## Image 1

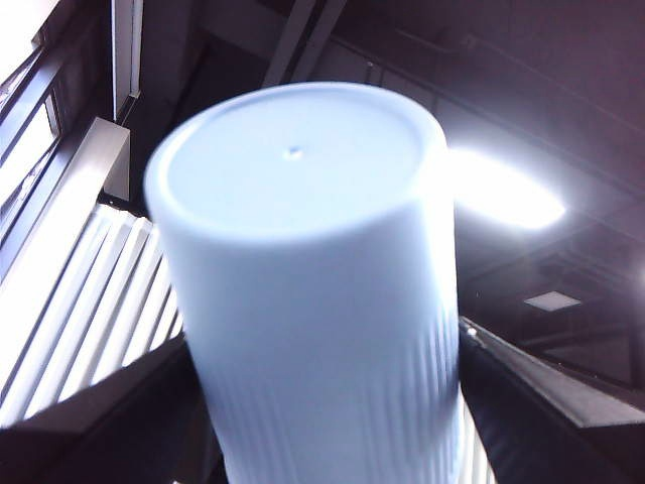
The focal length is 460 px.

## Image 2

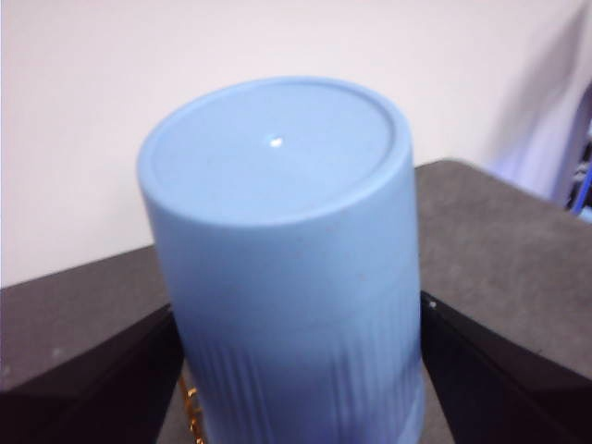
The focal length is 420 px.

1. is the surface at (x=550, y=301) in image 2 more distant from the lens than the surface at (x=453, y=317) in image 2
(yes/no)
Yes
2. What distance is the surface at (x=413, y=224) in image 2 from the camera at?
About 9.2 centimeters
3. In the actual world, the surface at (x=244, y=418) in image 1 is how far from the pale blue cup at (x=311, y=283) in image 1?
About 3.8 centimeters
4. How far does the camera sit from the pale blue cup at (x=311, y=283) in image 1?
About 7.8 centimeters
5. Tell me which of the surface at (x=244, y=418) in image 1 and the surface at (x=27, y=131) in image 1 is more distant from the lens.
The surface at (x=27, y=131) in image 1
